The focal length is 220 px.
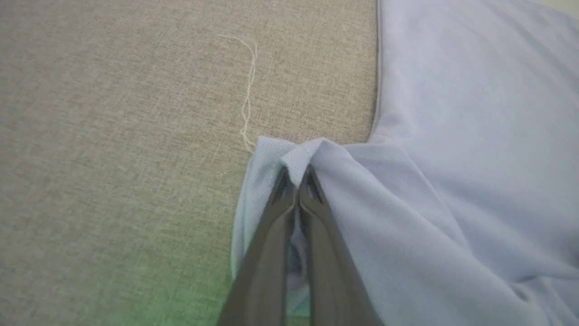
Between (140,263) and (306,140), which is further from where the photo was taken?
(306,140)

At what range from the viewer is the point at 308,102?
118 mm

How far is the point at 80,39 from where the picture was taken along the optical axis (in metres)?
0.12

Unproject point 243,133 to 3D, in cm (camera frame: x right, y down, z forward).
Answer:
(-2.2, -1.0, 10.5)

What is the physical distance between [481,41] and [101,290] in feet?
0.89

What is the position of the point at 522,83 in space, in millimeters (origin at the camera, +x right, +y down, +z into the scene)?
(169, -51, 150)

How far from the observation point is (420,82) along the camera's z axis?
0.13 m

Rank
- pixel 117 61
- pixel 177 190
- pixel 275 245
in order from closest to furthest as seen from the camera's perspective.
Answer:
pixel 275 245 < pixel 177 190 < pixel 117 61

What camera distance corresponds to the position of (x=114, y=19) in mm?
127

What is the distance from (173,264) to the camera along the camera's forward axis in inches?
3.24

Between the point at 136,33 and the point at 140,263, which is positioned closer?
the point at 140,263

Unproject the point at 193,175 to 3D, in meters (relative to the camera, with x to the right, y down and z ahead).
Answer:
(-0.041, 0.009, 0.095)

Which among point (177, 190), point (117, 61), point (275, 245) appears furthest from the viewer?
point (117, 61)

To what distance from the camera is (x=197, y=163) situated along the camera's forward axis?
3.83 inches

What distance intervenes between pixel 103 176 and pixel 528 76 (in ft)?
0.90

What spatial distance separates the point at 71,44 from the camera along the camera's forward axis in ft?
0.38

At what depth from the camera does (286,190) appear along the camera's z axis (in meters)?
0.09

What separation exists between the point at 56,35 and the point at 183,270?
0.487ft

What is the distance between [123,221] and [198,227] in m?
0.03

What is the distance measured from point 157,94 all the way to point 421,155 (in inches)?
5.38

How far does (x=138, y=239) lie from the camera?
8.4cm

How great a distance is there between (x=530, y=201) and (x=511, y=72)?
10.2cm

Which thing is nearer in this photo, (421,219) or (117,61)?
(421,219)
